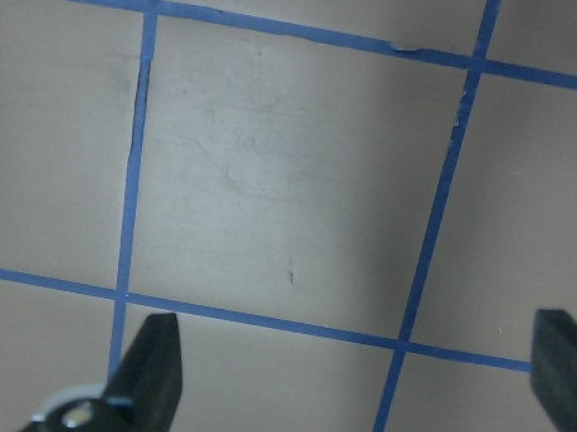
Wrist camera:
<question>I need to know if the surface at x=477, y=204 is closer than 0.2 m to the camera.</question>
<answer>No</answer>
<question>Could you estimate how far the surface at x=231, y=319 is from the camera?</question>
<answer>0.502 m</answer>
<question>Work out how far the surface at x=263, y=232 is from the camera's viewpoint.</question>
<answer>0.472 m</answer>
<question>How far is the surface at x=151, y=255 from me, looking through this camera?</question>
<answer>0.487 m</answer>
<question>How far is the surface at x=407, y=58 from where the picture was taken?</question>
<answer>0.416 m</answer>
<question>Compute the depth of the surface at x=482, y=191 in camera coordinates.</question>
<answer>0.447 m</answer>
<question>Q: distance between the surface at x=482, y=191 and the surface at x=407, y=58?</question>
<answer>0.118 m</answer>
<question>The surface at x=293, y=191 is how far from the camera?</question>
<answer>0.458 m</answer>
